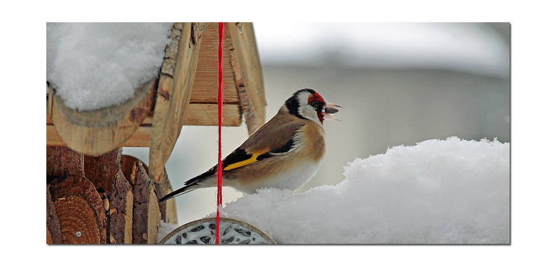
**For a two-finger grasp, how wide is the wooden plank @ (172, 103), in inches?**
0.7 inches

